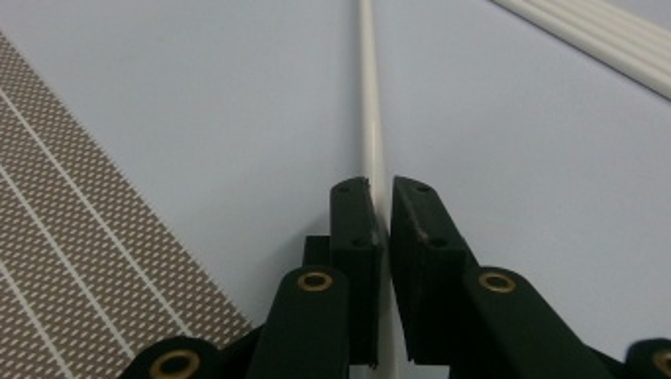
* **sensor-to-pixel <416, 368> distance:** 88 mm
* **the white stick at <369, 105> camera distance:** 149 mm
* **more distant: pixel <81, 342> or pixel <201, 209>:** pixel <201, 209>
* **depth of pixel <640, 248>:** 124 mm
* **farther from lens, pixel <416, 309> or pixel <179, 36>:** pixel <179, 36>
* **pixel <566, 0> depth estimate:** 180 mm
